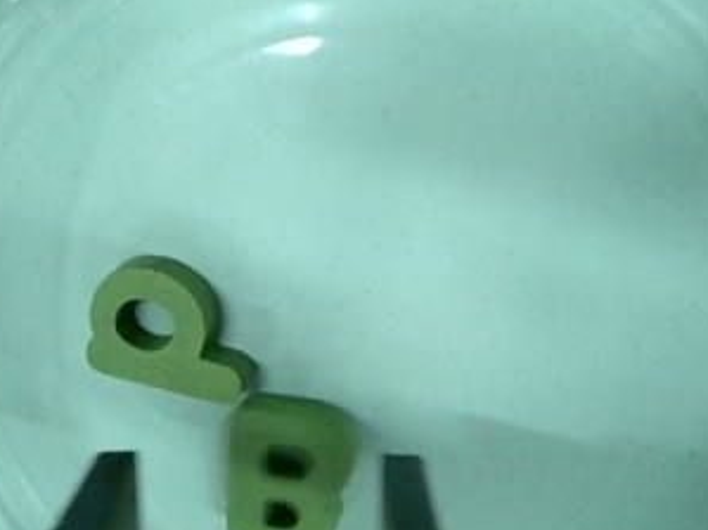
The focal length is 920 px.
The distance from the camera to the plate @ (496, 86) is 6.3 inches.
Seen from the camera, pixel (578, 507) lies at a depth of 7.2 inches.
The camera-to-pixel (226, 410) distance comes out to 7.4 inches.
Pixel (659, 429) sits 6.9 inches from the camera.
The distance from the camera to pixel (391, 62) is 6.3 inches.
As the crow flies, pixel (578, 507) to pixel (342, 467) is 1.8 inches.
